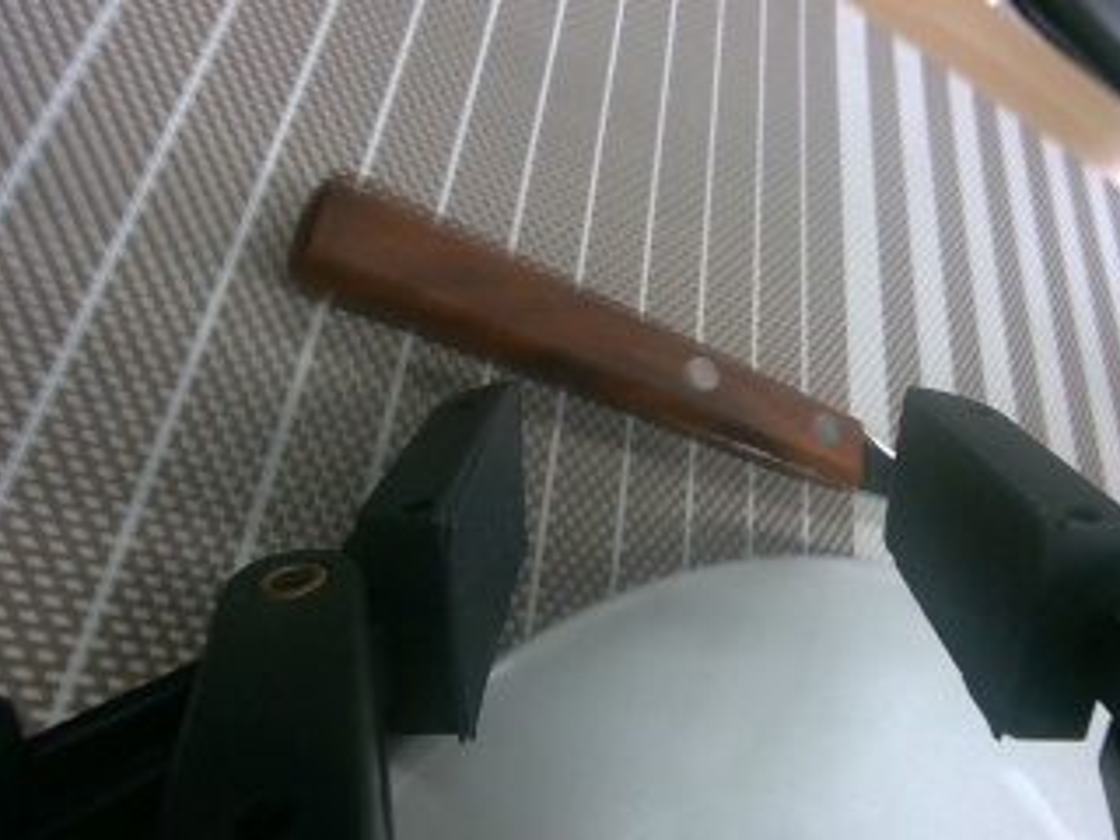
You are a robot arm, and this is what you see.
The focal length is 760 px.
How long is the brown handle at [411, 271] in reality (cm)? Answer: 10.4 cm
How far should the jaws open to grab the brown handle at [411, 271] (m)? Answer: 0.016 m
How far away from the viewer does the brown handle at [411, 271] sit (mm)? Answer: 113 mm
